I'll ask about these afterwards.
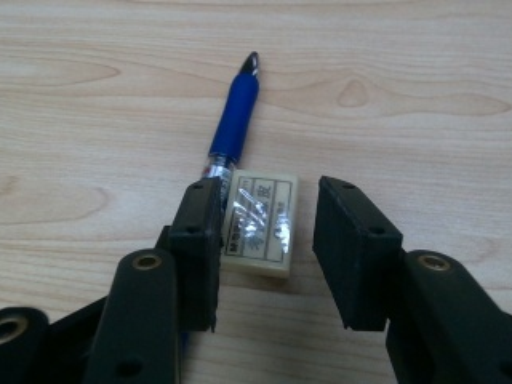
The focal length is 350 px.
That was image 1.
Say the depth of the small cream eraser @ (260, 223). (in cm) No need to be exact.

around 11 cm

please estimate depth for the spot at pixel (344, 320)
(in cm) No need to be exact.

around 8 cm

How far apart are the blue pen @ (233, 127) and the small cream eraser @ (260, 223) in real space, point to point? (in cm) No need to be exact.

around 4 cm

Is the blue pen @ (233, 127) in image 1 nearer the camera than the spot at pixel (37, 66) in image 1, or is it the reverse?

the blue pen @ (233, 127) in image 1

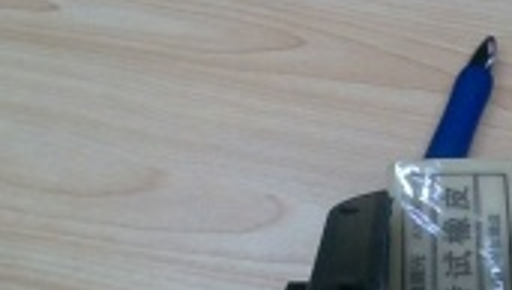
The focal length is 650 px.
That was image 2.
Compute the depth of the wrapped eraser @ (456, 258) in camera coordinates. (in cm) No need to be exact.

around 10 cm

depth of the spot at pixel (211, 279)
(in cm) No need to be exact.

around 19 cm

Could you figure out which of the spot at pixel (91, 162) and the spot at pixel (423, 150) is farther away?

the spot at pixel (91, 162)

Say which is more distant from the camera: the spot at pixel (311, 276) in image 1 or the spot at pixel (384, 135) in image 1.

the spot at pixel (384, 135) in image 1

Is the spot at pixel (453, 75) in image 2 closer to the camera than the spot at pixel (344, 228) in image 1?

no

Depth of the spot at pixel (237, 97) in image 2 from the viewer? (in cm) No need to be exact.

around 22 cm

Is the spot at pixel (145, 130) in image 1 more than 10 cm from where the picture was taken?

yes

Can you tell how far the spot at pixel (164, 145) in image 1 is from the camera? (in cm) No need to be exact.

around 14 cm

